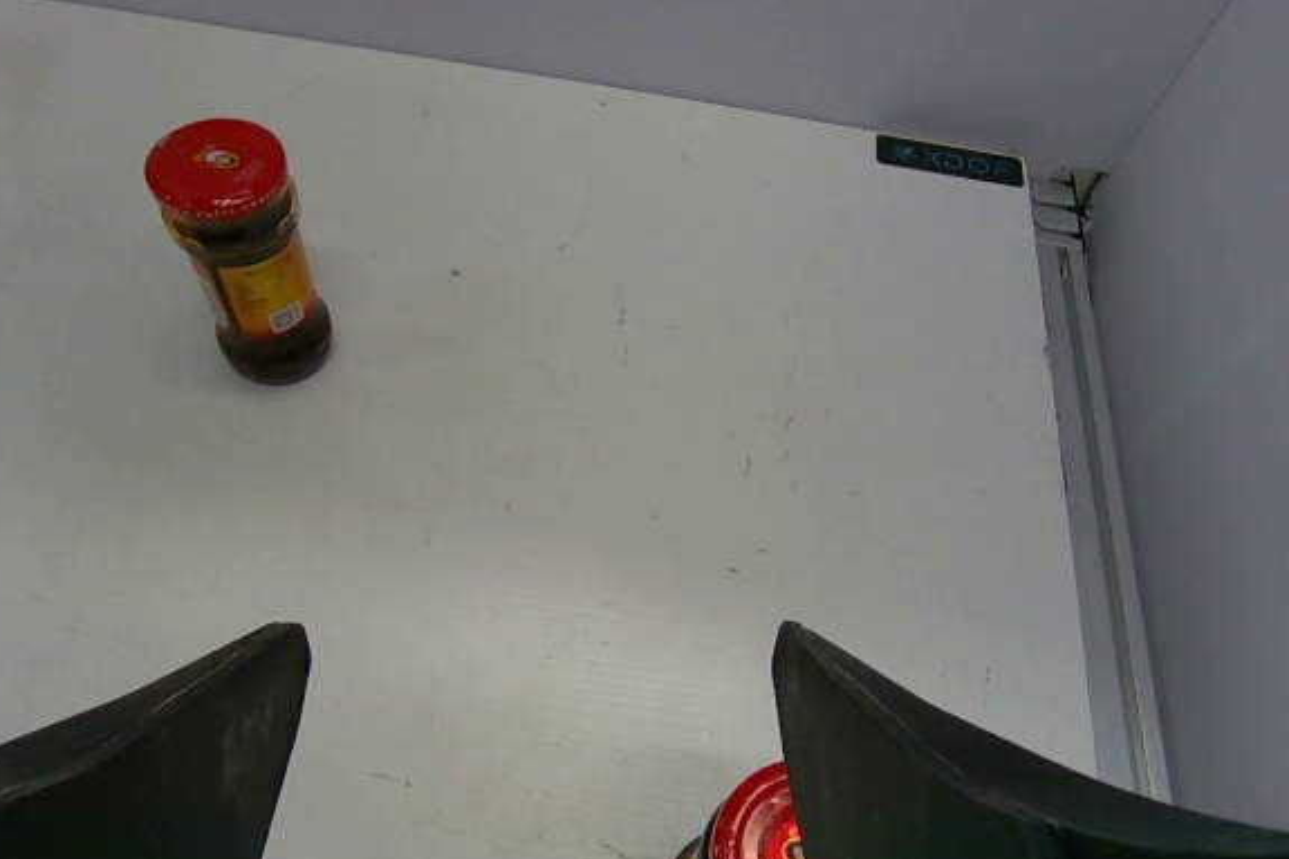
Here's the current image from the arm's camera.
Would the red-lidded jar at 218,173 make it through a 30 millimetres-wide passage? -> nope
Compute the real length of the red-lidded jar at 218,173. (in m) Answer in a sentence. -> A ruler laid along the red-lidded jar at 218,173 would read about 0.14 metres.
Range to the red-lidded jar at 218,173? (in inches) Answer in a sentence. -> From the viewpoint of this photo, the red-lidded jar at 218,173 is 16 inches away.
